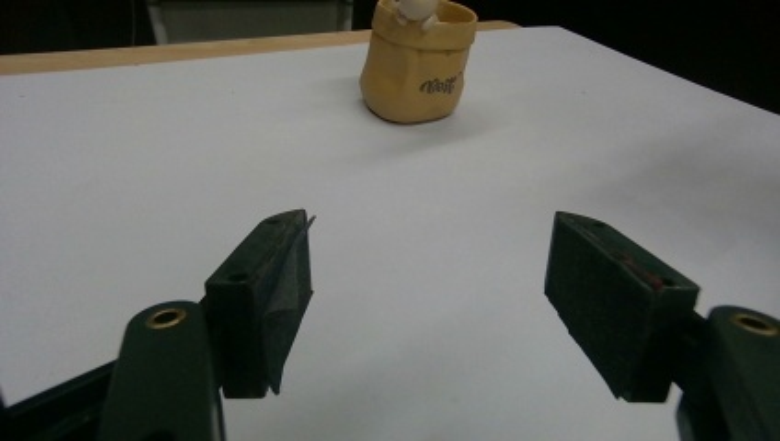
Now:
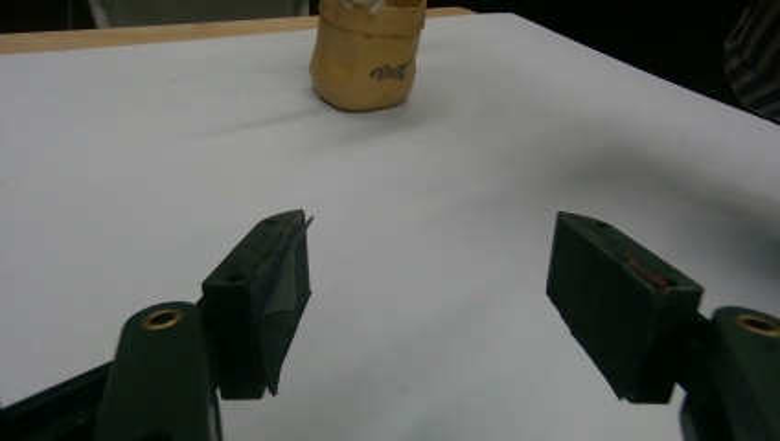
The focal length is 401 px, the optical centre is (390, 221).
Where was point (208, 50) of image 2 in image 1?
[264, 64]
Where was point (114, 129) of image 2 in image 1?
[181, 137]
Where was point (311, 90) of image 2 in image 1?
[360, 103]
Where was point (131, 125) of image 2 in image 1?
[195, 134]
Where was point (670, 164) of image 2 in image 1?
[729, 181]
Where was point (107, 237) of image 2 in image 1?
[175, 237]
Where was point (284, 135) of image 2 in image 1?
[335, 145]
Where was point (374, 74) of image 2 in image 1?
[423, 87]
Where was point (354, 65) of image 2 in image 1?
[404, 78]
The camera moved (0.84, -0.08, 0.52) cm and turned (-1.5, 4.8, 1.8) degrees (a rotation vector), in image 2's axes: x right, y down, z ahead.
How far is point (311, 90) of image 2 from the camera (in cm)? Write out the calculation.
In image 1: (360, 103)
Lens distortion: small
Without the rotation = (360, 103) rotated by (1.5, -4.8, -1.8) degrees = (322, 92)
Parallax in x = 322 - 311 = 11 px
Pixels from centre = 322 - 390 = -68 px
Depth = (focal length × move right - pixels from centre × move ahead) / parallax = (401 × 0.84 - (-68) × 0.52) / 11 = (336.84 - (-35.36)) / 11 = 372.2 / 11 = 33.8 cm
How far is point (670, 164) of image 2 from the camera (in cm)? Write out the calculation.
In image 1: (729, 181)
Lens distortion: small
Without the rotation = (729, 181) rotated by (1.5, -4.8, -1.8) degrees = (675, 164)
Parallax in x = 675 - 670 = 5 px, too small to triangulate
Depth by eye ≈ 34.3 cm
